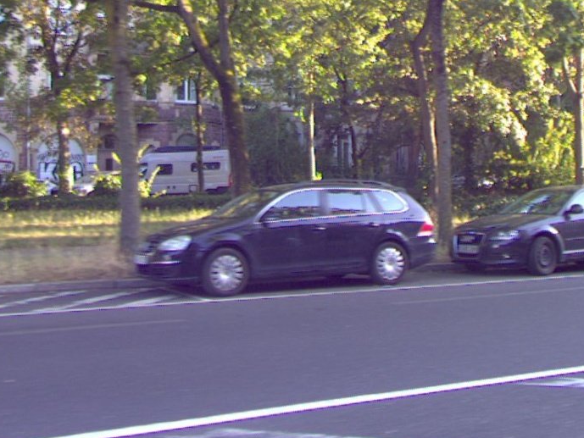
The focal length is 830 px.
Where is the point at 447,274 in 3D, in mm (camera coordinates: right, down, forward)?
(2254, 755, 12175)

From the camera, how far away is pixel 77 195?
28261mm

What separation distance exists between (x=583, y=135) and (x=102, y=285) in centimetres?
2115

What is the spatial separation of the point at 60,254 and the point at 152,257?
2.15 metres

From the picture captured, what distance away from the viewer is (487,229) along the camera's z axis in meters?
13.5

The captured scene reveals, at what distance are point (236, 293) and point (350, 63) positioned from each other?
720 inches

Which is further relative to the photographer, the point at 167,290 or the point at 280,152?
the point at 280,152

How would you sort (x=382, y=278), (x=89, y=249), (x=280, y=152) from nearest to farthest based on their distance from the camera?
(x=382, y=278)
(x=89, y=249)
(x=280, y=152)

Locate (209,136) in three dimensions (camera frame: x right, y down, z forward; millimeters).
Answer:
(-4674, -4480, 46966)

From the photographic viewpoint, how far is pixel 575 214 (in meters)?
13.9

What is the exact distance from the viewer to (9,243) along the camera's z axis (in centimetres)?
1263

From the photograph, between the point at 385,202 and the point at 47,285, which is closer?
the point at 47,285

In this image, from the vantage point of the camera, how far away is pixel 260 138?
41.3 m

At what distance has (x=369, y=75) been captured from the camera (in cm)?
2421

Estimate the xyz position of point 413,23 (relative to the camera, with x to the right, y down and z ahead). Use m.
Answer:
(3.53, -5.48, 23.94)

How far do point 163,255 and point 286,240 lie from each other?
166cm

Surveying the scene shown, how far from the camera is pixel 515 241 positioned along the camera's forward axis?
1334 centimetres

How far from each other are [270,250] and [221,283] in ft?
2.67

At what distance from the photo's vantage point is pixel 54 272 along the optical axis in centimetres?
1183

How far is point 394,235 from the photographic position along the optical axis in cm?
1248

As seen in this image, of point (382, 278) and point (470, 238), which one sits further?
point (470, 238)

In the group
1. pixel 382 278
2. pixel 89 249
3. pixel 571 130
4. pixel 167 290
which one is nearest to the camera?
pixel 167 290

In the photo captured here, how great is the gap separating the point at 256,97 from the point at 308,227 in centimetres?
2981
